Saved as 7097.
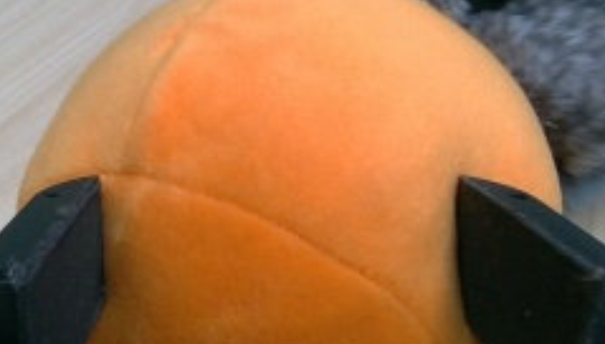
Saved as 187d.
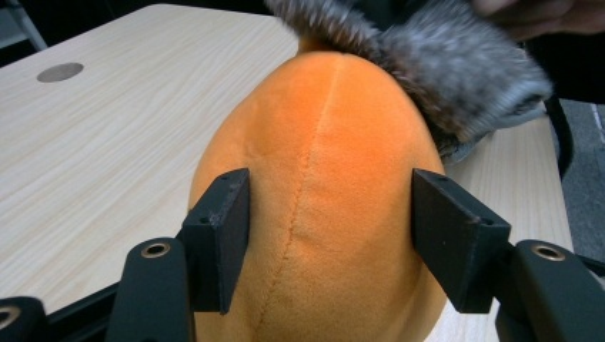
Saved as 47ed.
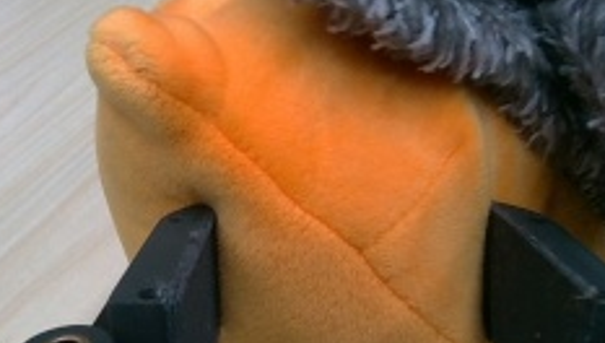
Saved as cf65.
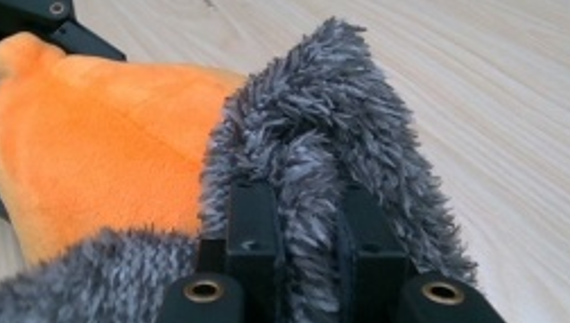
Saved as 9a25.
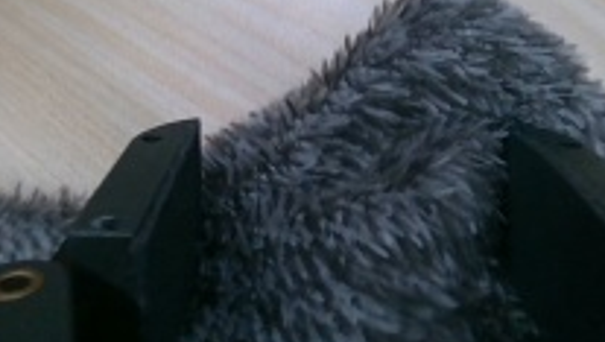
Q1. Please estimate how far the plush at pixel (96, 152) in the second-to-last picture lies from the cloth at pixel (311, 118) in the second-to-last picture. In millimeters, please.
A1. 60 millimetres.

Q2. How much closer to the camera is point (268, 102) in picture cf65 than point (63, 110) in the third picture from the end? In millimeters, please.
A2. 168 millimetres.

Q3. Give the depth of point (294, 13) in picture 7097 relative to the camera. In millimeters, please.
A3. 95 millimetres.

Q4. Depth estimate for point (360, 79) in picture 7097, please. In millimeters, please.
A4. 92 millimetres.

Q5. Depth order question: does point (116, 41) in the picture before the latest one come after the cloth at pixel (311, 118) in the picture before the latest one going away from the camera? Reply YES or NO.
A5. YES.

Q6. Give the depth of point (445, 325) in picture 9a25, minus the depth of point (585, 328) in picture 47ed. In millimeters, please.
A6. 22 millimetres.

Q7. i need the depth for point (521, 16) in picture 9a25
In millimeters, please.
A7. 101 millimetres.

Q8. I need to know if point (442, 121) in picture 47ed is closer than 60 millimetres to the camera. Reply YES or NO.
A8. NO.

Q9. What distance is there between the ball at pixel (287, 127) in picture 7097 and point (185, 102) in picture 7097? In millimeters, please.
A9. 16 millimetres.

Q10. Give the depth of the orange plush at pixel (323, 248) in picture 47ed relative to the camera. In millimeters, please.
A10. 83 millimetres.

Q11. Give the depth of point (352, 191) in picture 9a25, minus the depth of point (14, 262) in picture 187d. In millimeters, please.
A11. -99 millimetres.

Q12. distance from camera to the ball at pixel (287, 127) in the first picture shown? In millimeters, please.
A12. 86 millimetres.

